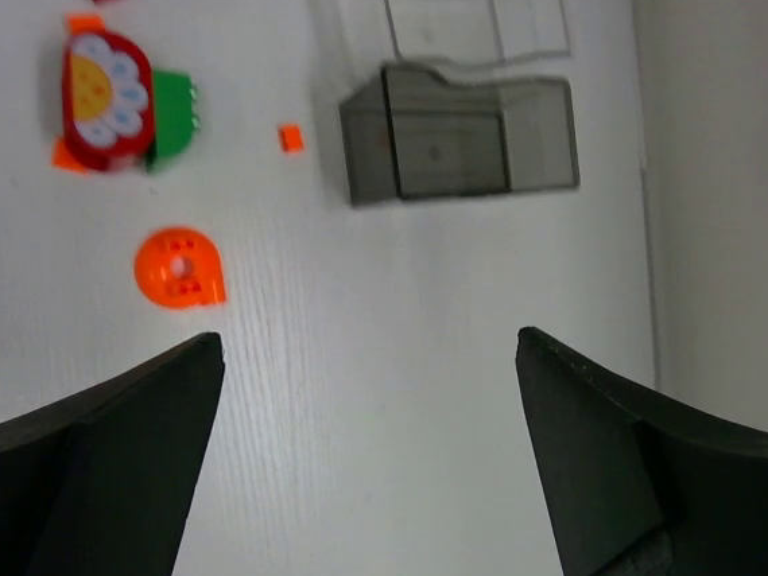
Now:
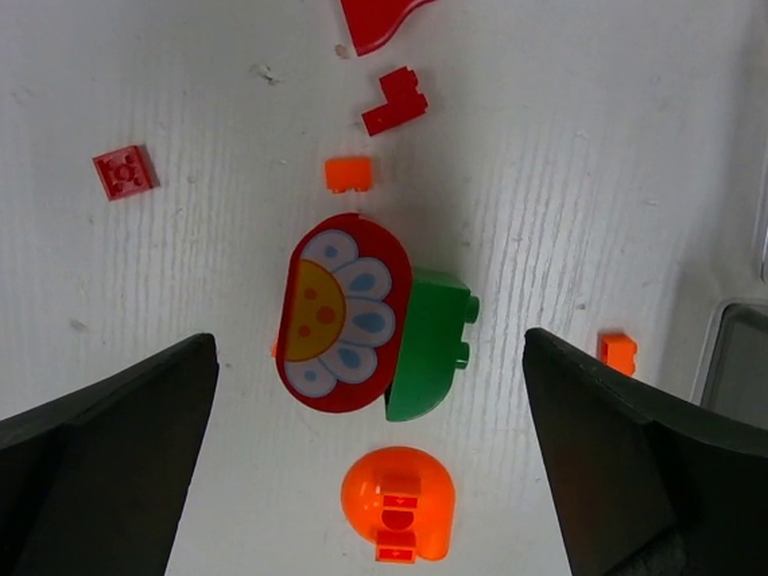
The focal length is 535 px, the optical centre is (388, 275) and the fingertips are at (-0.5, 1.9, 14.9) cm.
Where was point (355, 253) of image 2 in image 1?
[110, 51]
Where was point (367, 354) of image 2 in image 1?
[133, 115]
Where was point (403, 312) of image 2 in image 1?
[150, 88]
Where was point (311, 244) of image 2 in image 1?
[77, 44]
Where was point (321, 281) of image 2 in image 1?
[89, 68]
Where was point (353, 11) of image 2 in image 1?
out of view
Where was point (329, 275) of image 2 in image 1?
[94, 64]
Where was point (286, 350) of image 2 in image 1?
[73, 114]
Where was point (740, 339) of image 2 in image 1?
[352, 123]
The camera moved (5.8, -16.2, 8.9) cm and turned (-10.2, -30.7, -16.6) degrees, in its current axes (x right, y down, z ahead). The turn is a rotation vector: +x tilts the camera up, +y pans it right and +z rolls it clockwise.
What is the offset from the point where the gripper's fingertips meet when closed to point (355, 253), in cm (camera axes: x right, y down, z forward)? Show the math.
Match in image 1: (110, 51)
Lens distortion: small
With the camera's turn undone = (110, 51) rotated by (10.2, 30.7, 16.6) degrees = (492, -76)
Disparity in y = -76 - 253 = -329 px
Pixels from centre = -76 - 275 = -351 px
Depth = (focal length * move down - pixels from centre * move ahead) / disparity = (535 * (-16.2) - (-351) * 8.9) / (-329) = (-8667 - (-3123.9)) / (-329) = -5543.1 / (-329) = 16.8 cm
Right of the camera = (x - centre x) * depth / focal length = (355 - 388) * 16.8 / 535 = -1.0 cm
Down from the camera = (y - centre y) * depth / focal length = (253 - 275) * 16.8 / 535 = -0.7 cm
From the fingertips = (right, down, depth) - fingertips = (-1.0, -0.7, 16.8) - (-0.5, 1.9, 14.9) = (-0.5, -2.6, 1.9) cm
Would the fingertips close on that exact spot? no
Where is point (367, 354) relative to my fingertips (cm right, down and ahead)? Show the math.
Match in image 1: (133, 115)
Lens distortion: small
With the camera's turn undone = (133, 115) rotated by (10.2, 30.7, 16.6) degrees = (496, -6)
Disparity in y = -6 - 354 = -360 px
Pixels from centre = -6 - 275 = -281 px
Depth = (focal length * move down - pixels from centre * move ahead) / disparity = (535 * (-16.2) - (-281) * 8.9) / (-360) = (-8667 - (-2500.9)) / (-360) = -6166.1 / (-360) = 17.1 cm
Right of the camera = (x - centre x) * depth / focal length = (367 - 388) * 17.1 / 535 = -0.7 cm
Down from the camera = (y - centre y) * depth / focal length = (354 - 275) * 17.1 / 535 = 2.5 cm
From the fingertips = (right, down, depth) - fingertips = (-0.7, 2.5, 17.1) - (-0.5, 1.9, 14.9) = (-0.2, 0.6, 2.2) cm
Would the fingertips close on that exact spot? no
